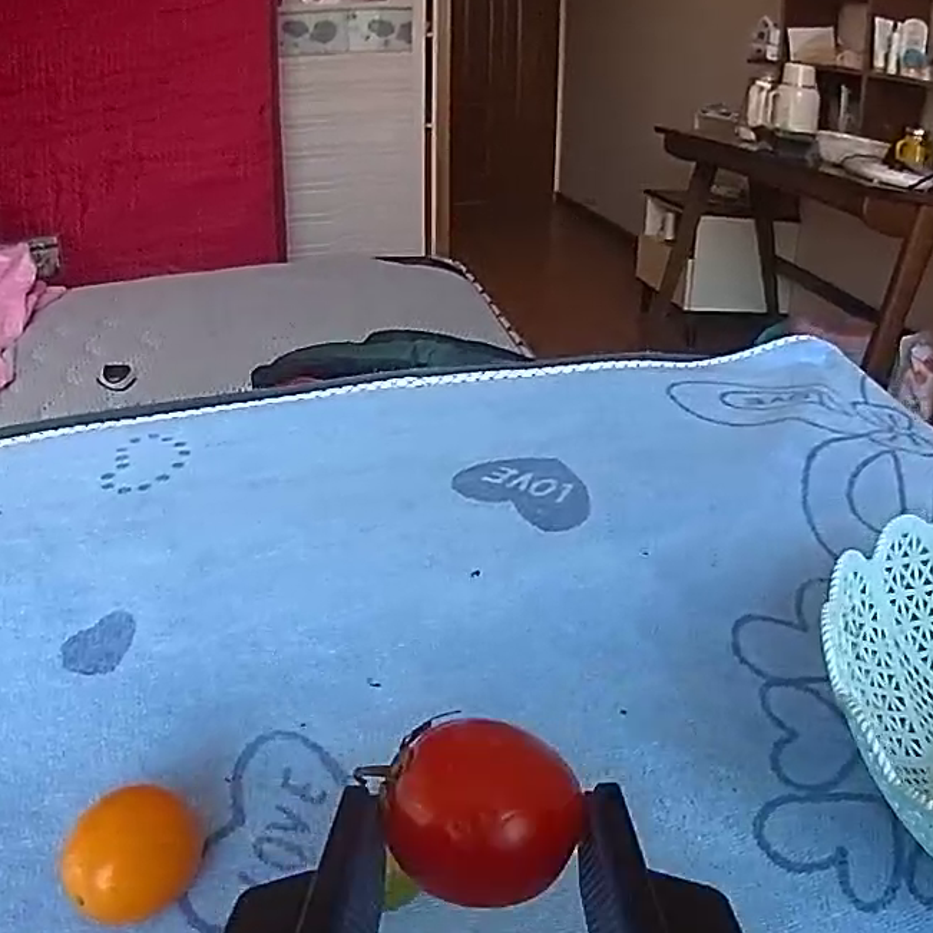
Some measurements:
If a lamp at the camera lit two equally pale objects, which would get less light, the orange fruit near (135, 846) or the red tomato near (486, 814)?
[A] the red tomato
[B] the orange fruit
B
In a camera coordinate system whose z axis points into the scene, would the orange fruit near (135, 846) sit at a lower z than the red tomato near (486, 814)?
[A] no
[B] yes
A
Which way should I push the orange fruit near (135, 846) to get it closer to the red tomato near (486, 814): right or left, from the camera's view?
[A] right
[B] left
A
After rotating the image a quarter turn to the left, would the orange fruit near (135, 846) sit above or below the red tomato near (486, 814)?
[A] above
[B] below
B
